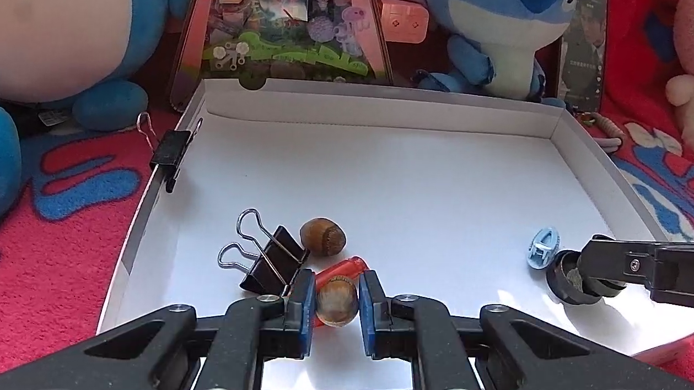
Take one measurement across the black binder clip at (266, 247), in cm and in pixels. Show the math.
Real size ≈ 3.5 cm
Edge pixels: (242, 289), (279, 225)
Size in pixels = √((279 - 242)² + (289 - 225)²) = 74 px
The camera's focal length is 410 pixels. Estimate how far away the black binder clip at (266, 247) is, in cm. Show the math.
Distance = focal length · real size / size in pixels = 410 · 3.5 / 74 = 19.4 cm
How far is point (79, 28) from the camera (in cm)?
21.7
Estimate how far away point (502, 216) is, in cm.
24.8
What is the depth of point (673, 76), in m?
0.41
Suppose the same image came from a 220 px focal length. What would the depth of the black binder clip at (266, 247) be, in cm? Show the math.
Distance = focal length · real size / size in pixels = 220 · 3.5 / 74 = 10.4 cm
